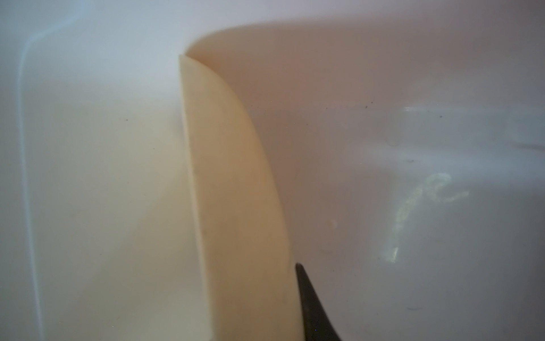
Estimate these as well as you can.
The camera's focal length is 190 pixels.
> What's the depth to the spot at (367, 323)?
~0.163 metres
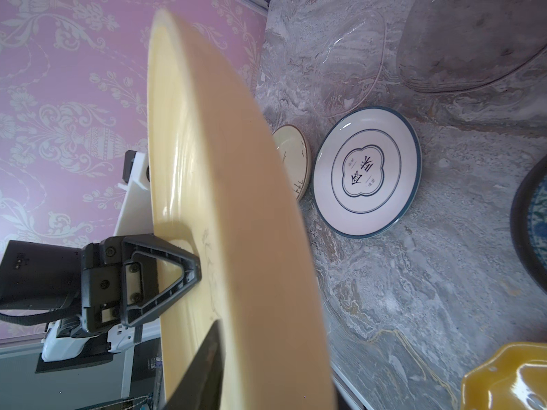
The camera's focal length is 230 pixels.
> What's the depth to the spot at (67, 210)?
~0.575 metres
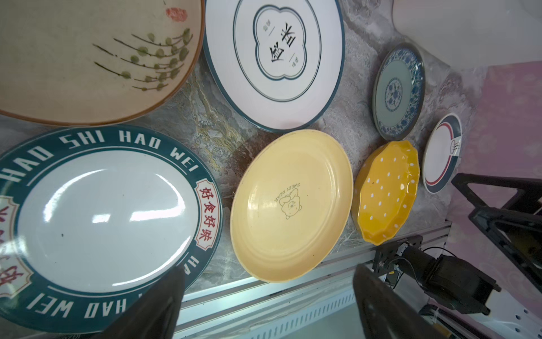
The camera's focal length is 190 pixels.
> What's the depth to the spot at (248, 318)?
~0.285 metres
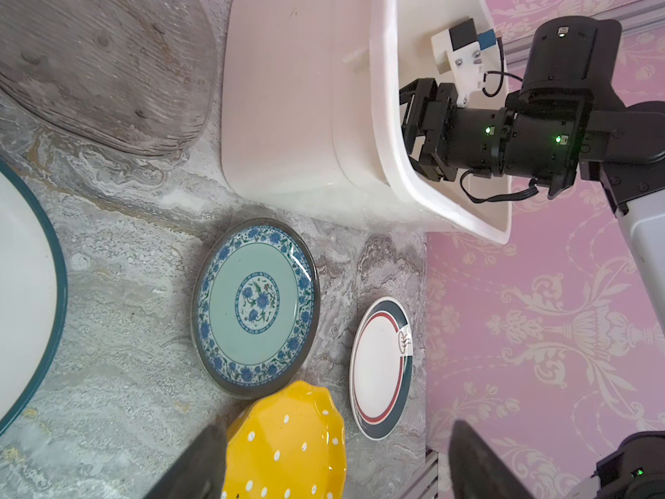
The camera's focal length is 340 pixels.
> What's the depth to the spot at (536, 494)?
~0.588 metres
